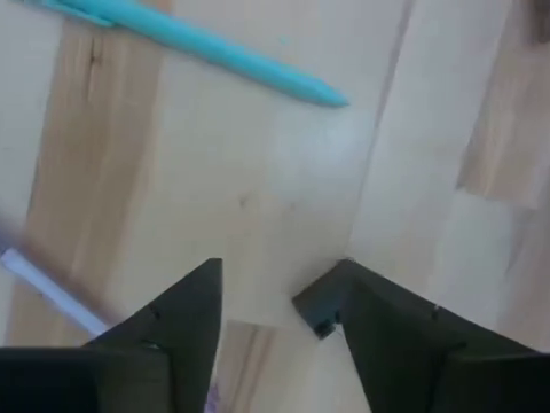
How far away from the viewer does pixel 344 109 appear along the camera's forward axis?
161 millimetres

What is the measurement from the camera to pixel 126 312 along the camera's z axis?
0.505 ft

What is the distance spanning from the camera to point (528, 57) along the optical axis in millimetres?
174

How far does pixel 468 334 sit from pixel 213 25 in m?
0.14

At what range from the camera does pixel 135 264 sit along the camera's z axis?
0.15 m

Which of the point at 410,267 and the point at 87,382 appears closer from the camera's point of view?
the point at 87,382

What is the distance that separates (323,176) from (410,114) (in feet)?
0.15

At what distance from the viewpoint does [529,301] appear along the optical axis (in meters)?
0.19

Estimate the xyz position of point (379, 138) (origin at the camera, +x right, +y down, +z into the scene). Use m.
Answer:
(0.045, -0.030, 0.166)

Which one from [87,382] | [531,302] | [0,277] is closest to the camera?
[87,382]

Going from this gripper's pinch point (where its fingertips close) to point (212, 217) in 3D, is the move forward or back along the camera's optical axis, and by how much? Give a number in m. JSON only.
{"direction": "forward", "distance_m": 0.047}

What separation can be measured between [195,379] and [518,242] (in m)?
0.17

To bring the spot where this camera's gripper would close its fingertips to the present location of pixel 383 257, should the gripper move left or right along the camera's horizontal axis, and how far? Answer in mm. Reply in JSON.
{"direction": "right", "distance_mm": 47}

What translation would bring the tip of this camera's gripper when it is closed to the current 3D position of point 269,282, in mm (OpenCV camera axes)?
(-4, 14, 55)

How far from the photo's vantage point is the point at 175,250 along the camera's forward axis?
0.508 ft

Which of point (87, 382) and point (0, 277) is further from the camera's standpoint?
point (0, 277)

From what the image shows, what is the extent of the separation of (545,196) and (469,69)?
7.2 cm

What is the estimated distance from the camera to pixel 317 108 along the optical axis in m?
0.16

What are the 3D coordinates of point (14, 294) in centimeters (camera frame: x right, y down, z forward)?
(-10.7, 3.6, 14.4)

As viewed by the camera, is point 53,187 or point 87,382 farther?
point 53,187

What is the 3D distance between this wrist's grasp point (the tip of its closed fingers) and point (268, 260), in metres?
0.05

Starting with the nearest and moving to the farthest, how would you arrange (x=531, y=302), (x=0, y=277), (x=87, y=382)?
1. (x=87, y=382)
2. (x=0, y=277)
3. (x=531, y=302)

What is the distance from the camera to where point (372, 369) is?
0.08m

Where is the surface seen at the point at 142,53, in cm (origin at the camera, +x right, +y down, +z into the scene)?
(-5.2, -6.0, 14.2)

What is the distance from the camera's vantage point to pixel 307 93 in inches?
6.05

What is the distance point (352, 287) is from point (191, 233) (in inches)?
3.22

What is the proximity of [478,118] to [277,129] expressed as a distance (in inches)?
3.60
